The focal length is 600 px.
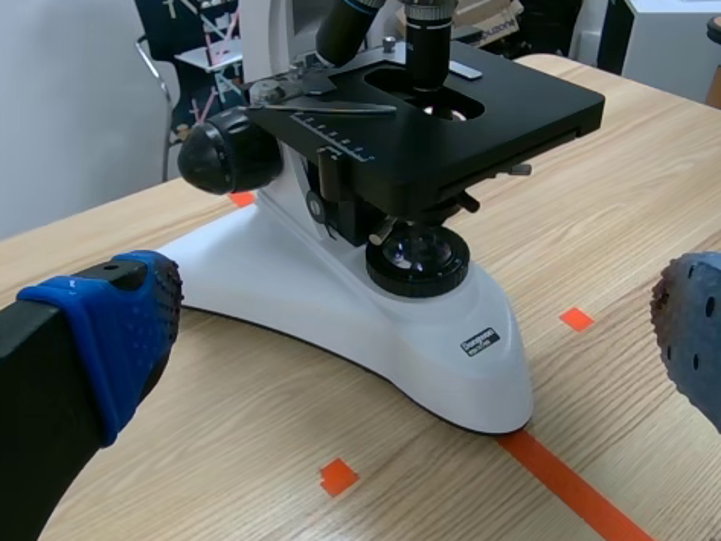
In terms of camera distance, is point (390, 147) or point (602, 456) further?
point (602, 456)

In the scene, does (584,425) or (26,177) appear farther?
(26,177)

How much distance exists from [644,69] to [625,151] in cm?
141.3

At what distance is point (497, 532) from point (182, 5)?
48.55 inches

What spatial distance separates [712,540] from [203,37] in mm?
1300

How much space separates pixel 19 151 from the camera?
4.447 ft

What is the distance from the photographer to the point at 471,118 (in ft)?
1.017

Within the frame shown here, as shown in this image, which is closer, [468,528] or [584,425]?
[468,528]

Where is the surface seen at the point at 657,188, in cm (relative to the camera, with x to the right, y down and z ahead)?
(28.8, -8.0, 57.6)

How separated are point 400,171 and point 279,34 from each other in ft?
0.495

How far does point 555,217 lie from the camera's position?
1.790 ft

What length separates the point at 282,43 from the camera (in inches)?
13.87

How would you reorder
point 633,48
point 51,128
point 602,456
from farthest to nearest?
point 633,48 > point 51,128 > point 602,456

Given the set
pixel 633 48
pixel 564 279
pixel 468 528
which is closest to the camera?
pixel 468 528

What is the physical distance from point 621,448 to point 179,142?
1286mm

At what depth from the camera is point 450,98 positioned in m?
0.318

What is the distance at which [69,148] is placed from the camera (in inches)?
56.31

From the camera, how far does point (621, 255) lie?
0.497 meters

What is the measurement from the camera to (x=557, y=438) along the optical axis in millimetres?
360

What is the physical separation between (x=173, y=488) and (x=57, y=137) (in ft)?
4.228

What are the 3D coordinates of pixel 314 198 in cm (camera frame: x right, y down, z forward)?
(-2.8, -4.4, 36.9)

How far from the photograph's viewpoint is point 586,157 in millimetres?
630

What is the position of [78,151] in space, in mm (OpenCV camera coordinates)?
(-676, -286, 1448)
